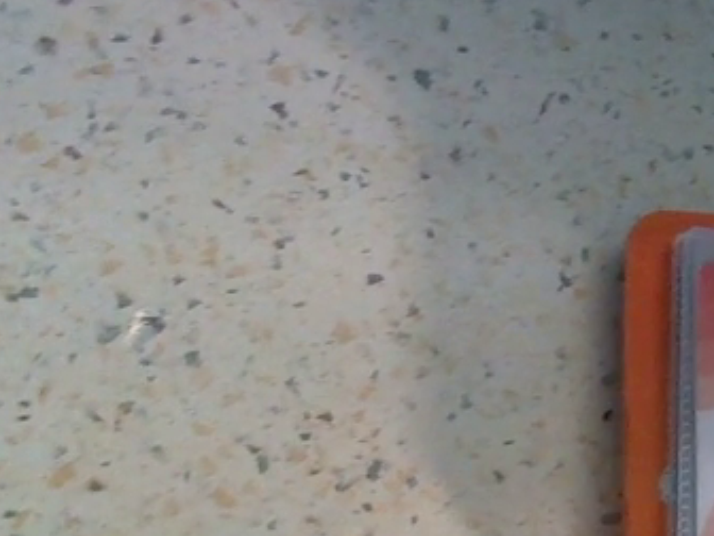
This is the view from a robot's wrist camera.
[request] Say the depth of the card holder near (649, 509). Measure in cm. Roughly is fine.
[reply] Depth: 15 centimetres.
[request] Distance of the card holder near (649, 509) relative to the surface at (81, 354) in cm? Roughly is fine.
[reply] Approximately 11 centimetres.
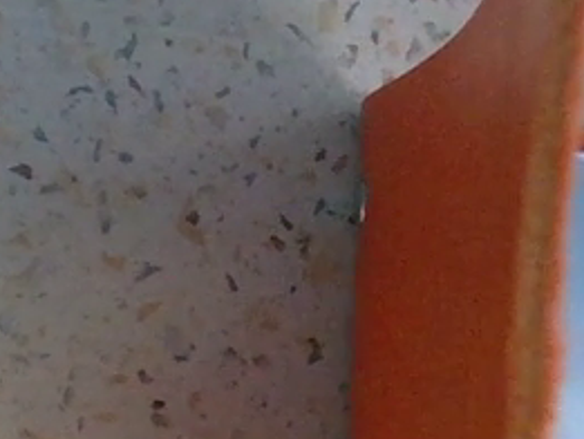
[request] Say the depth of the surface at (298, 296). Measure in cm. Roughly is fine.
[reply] Depth: 12 centimetres.
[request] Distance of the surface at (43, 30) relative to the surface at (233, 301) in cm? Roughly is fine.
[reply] Approximately 4 centimetres.
